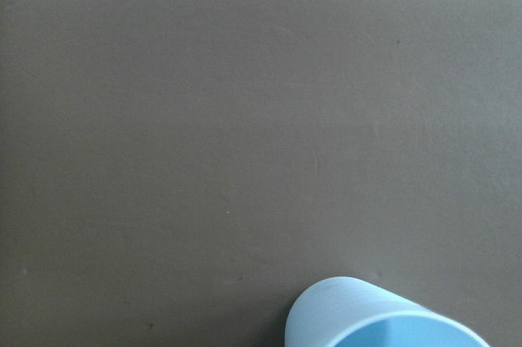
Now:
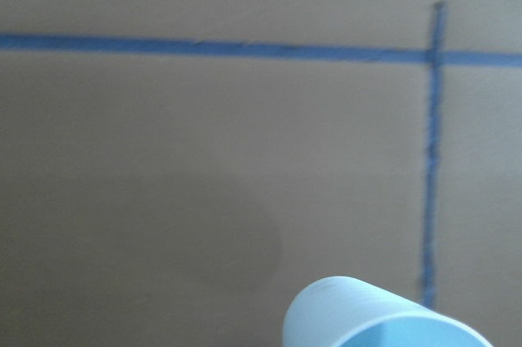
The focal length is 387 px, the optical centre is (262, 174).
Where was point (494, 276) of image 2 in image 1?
out of view
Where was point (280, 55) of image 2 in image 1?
out of view
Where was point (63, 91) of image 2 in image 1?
out of view
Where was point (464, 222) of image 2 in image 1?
out of view
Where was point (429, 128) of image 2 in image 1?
out of view
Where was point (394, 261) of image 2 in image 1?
out of view
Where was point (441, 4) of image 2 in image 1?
out of view
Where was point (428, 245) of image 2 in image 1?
out of view
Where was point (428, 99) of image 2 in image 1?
out of view
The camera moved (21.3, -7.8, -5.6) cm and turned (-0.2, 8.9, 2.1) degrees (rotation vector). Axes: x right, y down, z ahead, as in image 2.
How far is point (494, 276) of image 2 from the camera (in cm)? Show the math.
Match in image 1: out of view, so can't triangulate
Depth by eye ≈ 32.5 cm
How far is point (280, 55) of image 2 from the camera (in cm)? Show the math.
Match in image 1: out of view, so can't triangulate
Depth by eye ≈ 29.7 cm
